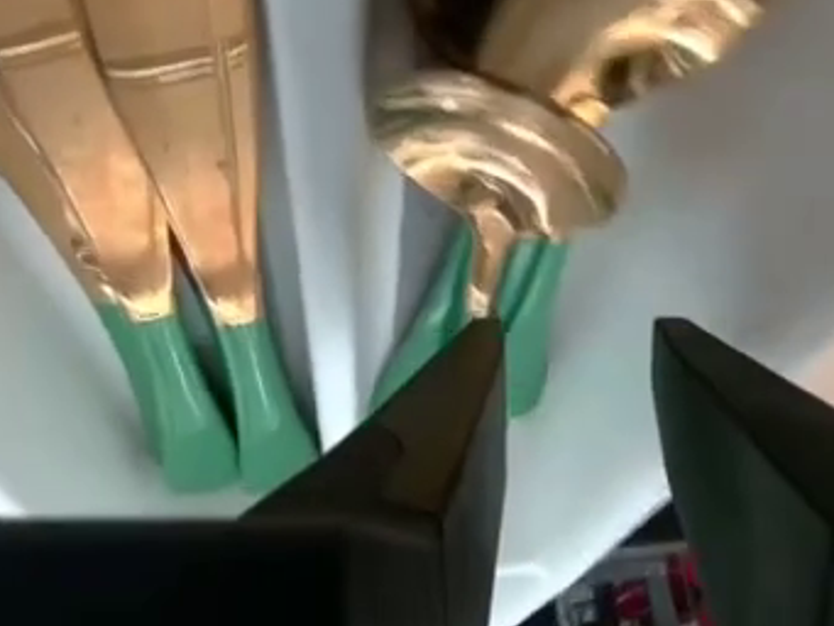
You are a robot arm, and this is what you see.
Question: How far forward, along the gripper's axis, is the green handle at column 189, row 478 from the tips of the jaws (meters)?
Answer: 0.058

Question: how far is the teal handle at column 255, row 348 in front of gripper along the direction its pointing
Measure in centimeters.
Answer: 3.3

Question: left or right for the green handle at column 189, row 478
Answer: left

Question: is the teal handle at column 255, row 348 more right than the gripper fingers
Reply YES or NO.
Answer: NO

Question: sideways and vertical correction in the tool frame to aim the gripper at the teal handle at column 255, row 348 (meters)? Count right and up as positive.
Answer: [-0.055, -0.020]

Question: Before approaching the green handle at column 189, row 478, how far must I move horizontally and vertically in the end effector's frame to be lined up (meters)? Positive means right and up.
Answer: [-0.084, -0.071]

